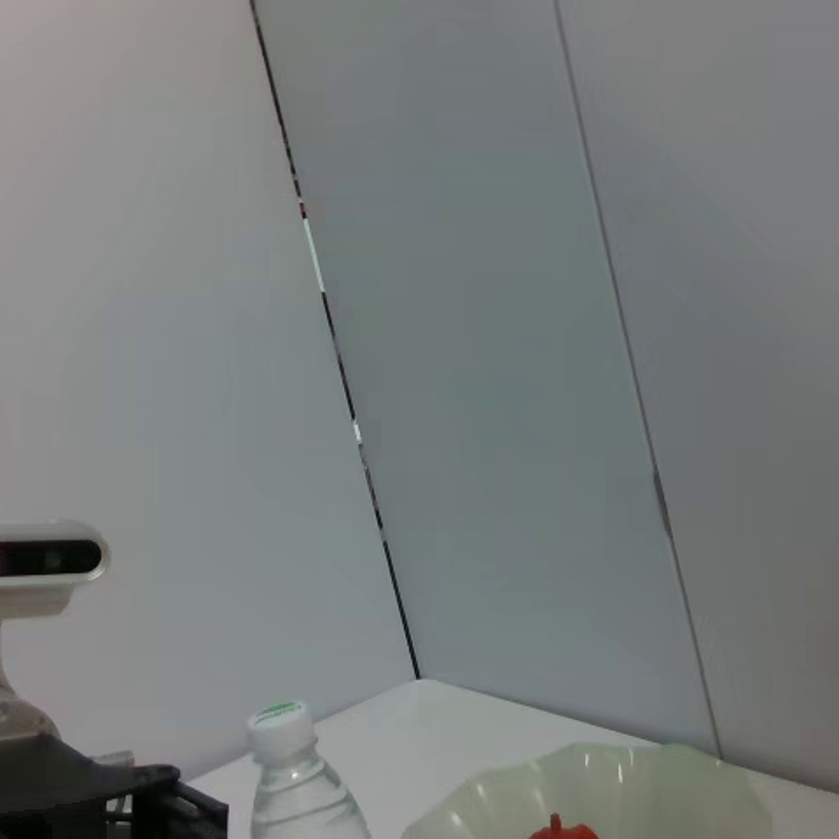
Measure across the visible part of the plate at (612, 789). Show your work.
Actual span ~ 18.8 cm
Edge pixels: (453, 790), (754, 790)
Span in pixels = 754 - 453 = 301 px
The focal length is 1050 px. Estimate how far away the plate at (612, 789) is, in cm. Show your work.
Depth = focal length * actual span / span in pixels = 1050 * 18.8 / 301 = 65.6 cm
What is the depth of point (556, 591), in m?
0.895
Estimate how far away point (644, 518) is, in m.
0.785
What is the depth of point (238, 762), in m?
1.008
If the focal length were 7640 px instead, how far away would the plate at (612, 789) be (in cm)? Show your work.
Depth = focal length * actual span / span in pixels = 7640 * 18.8 / 301 = 477.2 cm
